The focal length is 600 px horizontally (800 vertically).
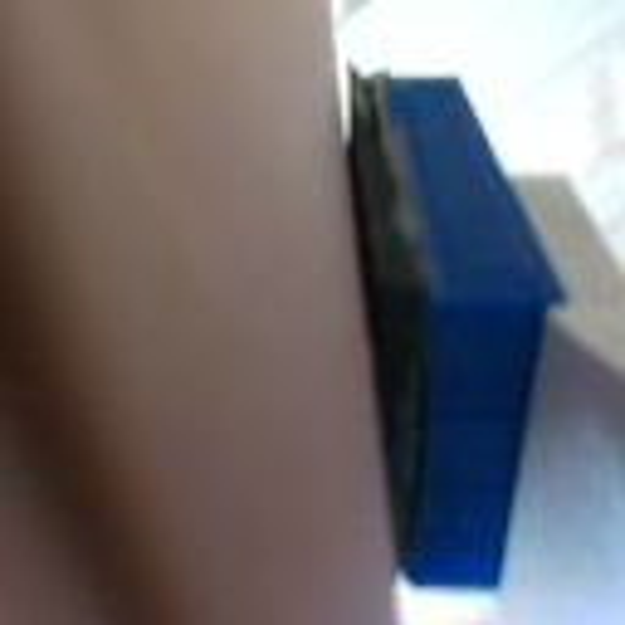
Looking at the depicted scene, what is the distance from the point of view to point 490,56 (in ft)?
0.917

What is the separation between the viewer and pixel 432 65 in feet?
0.923

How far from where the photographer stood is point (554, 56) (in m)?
0.281

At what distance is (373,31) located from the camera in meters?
0.273

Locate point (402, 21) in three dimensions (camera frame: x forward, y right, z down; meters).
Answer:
(0.272, 0.040, -0.097)

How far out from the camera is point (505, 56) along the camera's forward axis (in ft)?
0.918

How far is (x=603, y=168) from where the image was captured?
0.306 m

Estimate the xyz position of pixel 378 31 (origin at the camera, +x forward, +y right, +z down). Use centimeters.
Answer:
(27.3, 2.9, -9.4)

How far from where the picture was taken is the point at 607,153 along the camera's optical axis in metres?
0.302

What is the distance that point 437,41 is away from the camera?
0.905 ft

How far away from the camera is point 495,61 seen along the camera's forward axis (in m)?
0.281
